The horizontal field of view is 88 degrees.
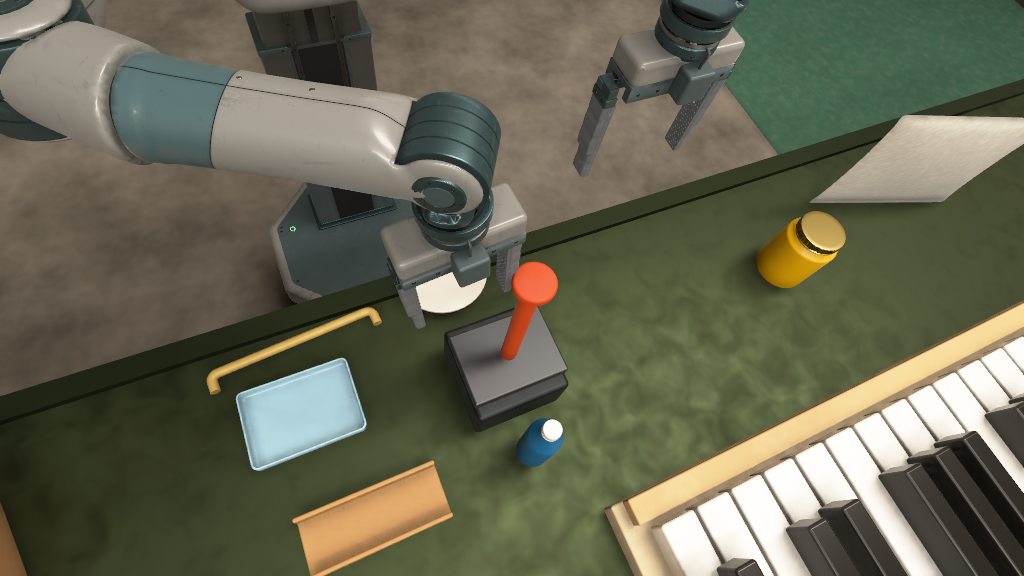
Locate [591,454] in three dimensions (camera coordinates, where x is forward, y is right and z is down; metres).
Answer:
(0.907, 0.137, 0.286)

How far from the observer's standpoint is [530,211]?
213.0 cm

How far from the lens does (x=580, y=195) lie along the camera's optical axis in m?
2.20

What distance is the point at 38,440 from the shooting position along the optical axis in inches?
31.84

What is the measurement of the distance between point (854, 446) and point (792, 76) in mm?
2423

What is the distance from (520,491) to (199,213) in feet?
5.55

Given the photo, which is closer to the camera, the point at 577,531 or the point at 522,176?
the point at 577,531

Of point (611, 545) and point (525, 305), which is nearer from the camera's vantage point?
point (525, 305)

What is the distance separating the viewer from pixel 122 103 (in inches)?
14.03

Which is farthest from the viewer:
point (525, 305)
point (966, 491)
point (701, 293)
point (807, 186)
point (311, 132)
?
point (807, 186)

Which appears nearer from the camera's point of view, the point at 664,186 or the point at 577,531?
the point at 577,531

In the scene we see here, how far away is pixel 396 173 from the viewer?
1.202 ft

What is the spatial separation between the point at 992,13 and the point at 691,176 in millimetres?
2565

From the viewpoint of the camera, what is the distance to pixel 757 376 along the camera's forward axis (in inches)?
39.82

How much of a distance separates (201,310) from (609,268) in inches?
56.61

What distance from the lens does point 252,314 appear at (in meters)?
1.80

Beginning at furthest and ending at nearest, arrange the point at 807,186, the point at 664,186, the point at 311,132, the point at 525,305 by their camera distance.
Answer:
the point at 664,186
the point at 807,186
the point at 525,305
the point at 311,132

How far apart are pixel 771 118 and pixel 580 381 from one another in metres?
2.17

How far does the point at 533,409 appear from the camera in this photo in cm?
91.6

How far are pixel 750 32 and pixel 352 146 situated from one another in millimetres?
3079

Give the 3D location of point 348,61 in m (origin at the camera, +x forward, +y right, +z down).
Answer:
(1.189, -0.368, -0.510)

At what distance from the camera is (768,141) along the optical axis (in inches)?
97.31

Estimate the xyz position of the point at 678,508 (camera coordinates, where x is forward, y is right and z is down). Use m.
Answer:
(0.843, 0.266, 0.352)
